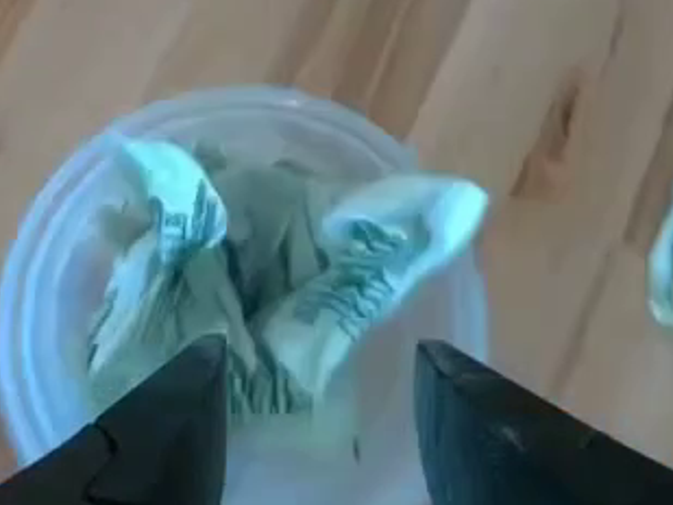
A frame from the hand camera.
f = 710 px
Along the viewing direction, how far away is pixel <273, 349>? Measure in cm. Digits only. 16.1
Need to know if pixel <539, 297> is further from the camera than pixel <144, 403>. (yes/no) Yes.
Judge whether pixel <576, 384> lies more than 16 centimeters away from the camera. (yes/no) Yes.
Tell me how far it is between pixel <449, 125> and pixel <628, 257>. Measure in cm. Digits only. 8.6
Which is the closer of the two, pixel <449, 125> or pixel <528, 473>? pixel <528, 473>
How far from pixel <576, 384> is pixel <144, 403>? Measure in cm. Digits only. 22.2
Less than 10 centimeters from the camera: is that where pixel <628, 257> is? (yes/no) No.
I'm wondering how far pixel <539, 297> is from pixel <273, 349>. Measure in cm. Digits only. 13.8
